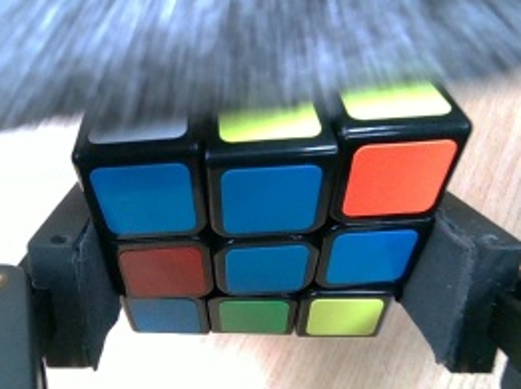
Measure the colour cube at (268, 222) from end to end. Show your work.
Real size ≈ 5.9 cm
Edges: (107, 241), (436, 204)
Apparent size = sqrt((436 - 107)^2 + (241 - 204)^2) = 331 px
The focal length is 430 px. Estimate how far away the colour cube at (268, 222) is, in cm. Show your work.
Distance from the camera = focal length * real size / apparent size = 430 * 5.9 / 331 = 7.7 cm
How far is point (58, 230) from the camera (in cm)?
7.6
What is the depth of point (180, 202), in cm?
7.4
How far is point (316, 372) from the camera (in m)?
0.13
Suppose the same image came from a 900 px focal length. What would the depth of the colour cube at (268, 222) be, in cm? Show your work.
Distance from the camera = focal length * real size / apparent size = 900 * 5.9 / 331 = 16.0 cm
